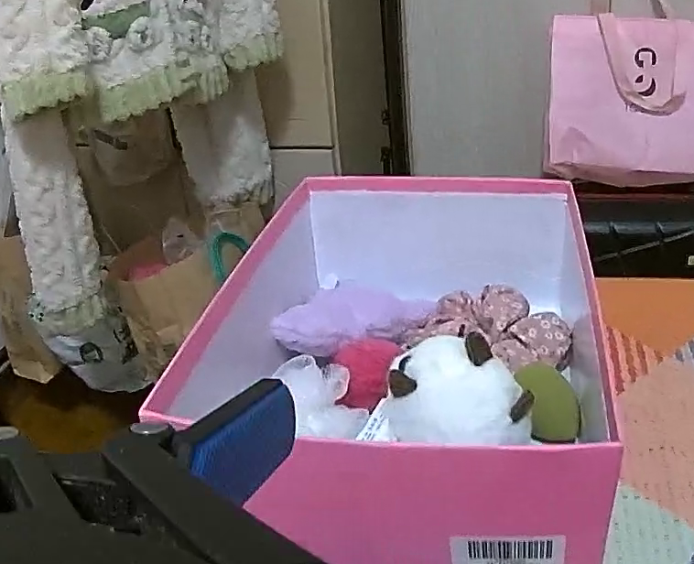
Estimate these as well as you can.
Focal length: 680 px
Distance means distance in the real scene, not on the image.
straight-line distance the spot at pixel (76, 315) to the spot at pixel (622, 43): 94 cm.
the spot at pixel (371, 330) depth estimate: 47 cm.
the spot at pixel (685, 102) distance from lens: 93 cm.
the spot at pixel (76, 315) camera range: 99 cm.
